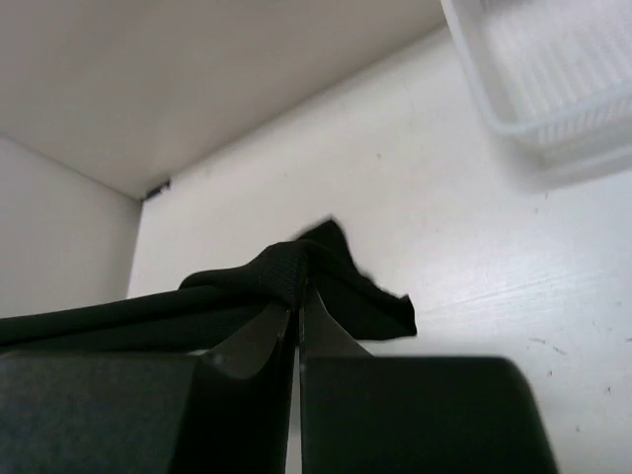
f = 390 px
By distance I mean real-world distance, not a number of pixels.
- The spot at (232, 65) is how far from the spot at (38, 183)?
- 0.580 m
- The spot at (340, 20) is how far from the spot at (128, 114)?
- 0.491 m
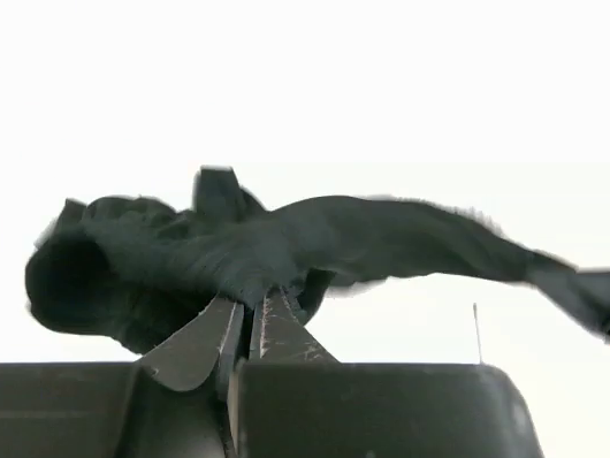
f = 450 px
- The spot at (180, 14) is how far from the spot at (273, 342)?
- 0.443 m
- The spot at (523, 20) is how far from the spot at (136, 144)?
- 0.464 m
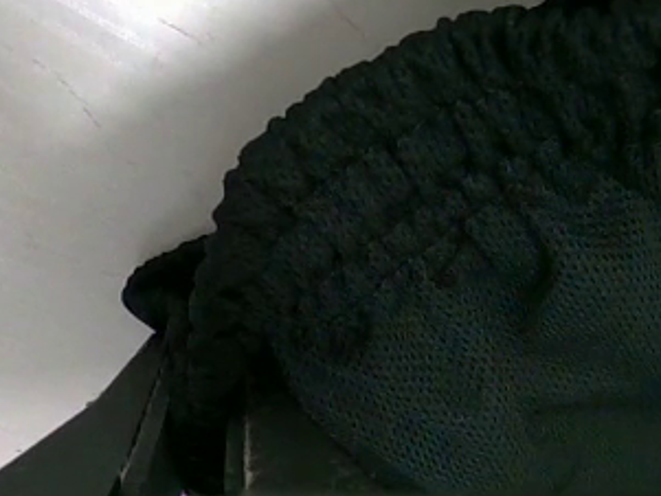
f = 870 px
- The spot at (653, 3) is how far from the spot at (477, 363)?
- 0.065 m
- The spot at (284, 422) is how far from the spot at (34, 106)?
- 0.056 m
